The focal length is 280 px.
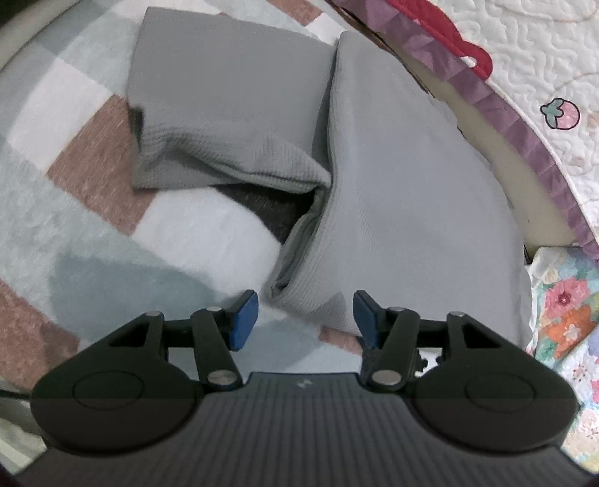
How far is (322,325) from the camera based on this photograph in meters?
0.18

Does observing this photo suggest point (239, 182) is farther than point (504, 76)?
No

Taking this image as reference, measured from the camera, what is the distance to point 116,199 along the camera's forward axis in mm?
130

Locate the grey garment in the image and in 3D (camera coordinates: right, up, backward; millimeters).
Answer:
[393, 187], at (81, 40, -238)

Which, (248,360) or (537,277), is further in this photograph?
(537,277)

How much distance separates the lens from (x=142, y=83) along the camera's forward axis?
0.15 m

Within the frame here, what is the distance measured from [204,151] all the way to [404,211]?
179 millimetres

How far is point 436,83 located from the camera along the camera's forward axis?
348 mm

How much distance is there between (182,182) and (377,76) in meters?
0.24

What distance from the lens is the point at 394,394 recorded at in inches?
2.11

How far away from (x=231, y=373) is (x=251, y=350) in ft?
0.33

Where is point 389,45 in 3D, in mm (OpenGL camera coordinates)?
(125, 269, -324)

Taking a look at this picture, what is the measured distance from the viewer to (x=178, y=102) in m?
0.16

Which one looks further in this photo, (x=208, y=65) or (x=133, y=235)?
(x=208, y=65)

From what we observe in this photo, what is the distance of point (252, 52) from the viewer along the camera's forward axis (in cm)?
20.0

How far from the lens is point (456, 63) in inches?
11.80

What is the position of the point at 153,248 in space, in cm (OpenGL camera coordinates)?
(-8.2, -0.9, -13.8)

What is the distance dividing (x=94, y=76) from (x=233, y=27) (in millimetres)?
129
